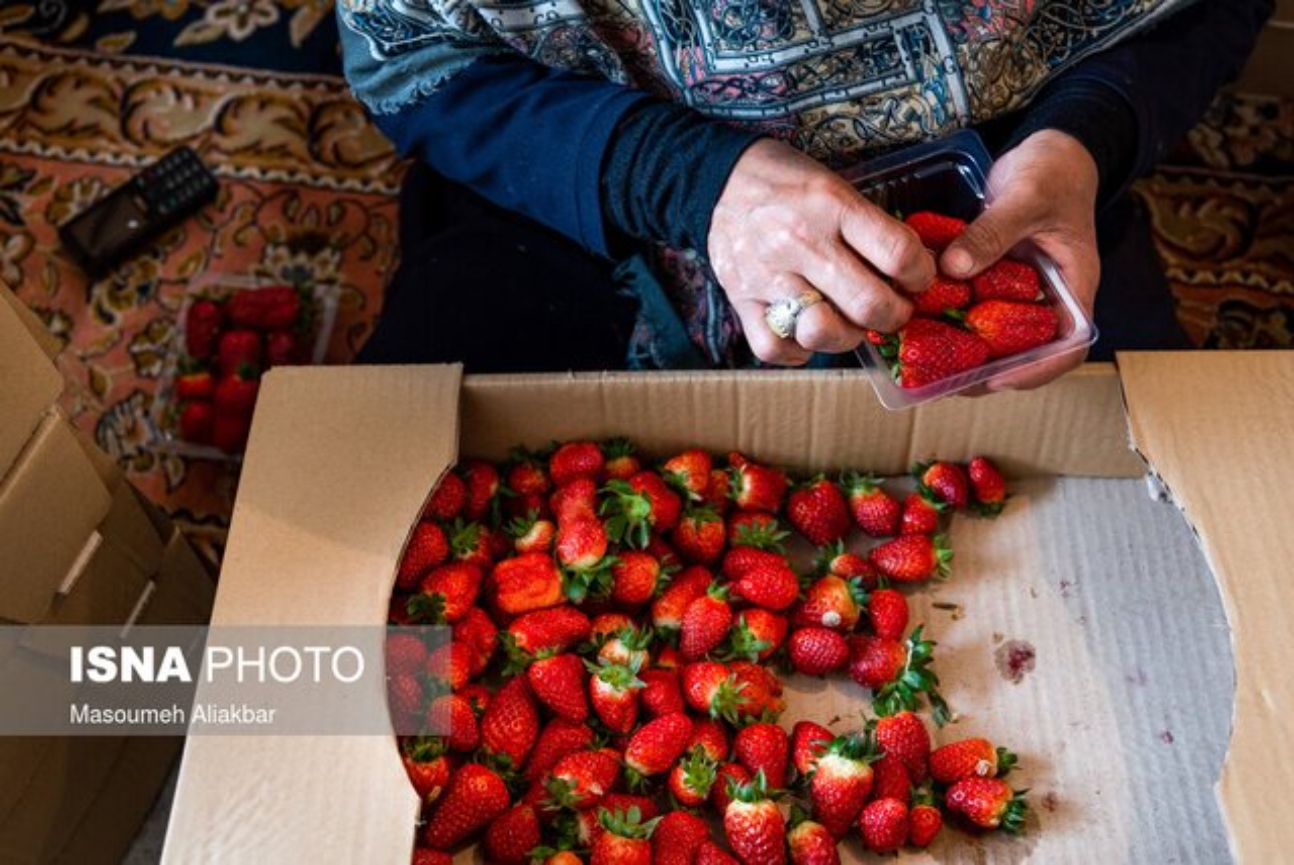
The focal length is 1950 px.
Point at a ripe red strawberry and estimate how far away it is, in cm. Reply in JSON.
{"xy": [842, 783], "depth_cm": 89.8}
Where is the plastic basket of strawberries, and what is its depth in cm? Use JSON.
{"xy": [957, 306], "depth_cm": 89.6}
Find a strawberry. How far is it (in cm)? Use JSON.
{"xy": [933, 352], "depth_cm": 88.7}
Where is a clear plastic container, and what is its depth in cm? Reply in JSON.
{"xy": [965, 201], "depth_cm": 97.0}
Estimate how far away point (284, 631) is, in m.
0.88
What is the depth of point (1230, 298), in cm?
137.5
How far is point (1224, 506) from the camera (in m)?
0.90
